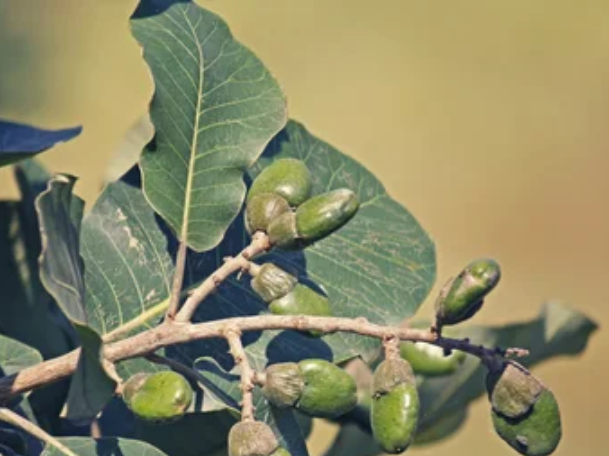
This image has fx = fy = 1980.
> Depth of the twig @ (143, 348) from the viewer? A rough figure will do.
Roughly 0.59 m
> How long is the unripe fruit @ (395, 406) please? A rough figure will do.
Roughly 0.03 m
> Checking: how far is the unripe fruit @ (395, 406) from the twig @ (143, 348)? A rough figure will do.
Roughly 0.08 m
